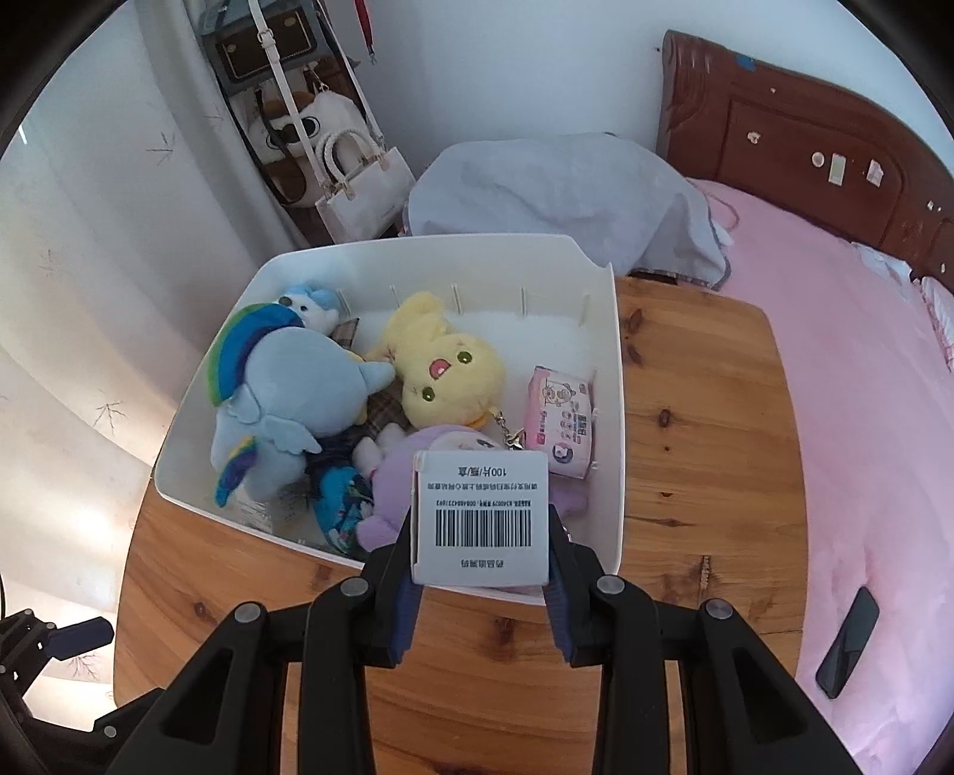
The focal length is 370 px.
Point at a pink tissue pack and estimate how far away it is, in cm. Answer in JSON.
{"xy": [561, 421], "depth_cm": 23.2}
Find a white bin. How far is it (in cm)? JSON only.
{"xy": [618, 418], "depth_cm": 17.9}
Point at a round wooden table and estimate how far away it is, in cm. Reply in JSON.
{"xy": [704, 453], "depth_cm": 23.2}
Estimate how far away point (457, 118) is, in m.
0.677
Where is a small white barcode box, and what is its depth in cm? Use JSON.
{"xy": [480, 516], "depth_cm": 9.0}
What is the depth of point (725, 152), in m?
0.543
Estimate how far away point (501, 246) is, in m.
0.266
